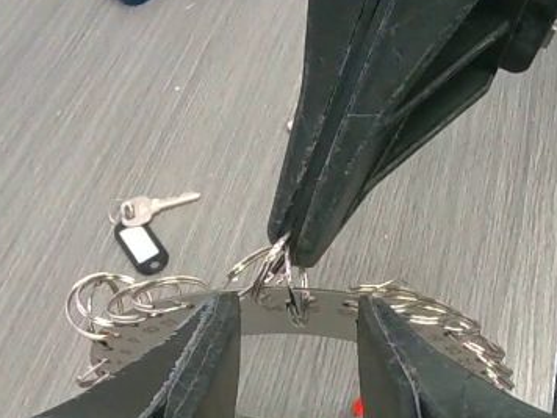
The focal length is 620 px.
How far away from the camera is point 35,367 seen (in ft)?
1.170

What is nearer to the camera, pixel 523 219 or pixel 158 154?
pixel 523 219

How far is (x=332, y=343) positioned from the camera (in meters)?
0.339

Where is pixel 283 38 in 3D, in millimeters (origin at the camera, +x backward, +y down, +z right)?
(-488, -134, 5)

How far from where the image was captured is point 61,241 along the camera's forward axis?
1.330ft

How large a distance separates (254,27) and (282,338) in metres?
0.269

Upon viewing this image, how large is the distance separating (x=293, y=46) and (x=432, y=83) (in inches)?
13.78

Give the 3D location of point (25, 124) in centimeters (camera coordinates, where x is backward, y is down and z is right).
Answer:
(-47.2, -6.3, -18.9)

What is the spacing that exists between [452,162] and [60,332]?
26.7 centimetres

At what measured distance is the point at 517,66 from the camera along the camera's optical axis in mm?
172

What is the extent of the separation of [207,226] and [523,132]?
218 mm

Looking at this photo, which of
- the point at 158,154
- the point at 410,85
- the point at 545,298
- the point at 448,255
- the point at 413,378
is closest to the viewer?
the point at 413,378

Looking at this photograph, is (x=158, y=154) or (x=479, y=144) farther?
(x=158, y=154)

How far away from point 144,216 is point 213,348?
308mm

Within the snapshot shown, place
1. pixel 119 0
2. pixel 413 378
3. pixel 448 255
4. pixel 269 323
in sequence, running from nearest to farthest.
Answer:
pixel 413 378 → pixel 269 323 → pixel 448 255 → pixel 119 0

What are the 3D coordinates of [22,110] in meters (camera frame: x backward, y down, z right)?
(-0.482, -0.075, -0.195)

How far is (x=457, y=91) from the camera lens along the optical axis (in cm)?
16.9

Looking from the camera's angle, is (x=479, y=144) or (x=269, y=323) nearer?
(x=269, y=323)

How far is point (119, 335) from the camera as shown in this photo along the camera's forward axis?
18.6cm

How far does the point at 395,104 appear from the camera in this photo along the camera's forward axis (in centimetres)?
13.1

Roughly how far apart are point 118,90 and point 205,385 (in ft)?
1.372

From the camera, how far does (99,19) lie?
20.97 inches

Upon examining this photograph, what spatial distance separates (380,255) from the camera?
36.6 centimetres
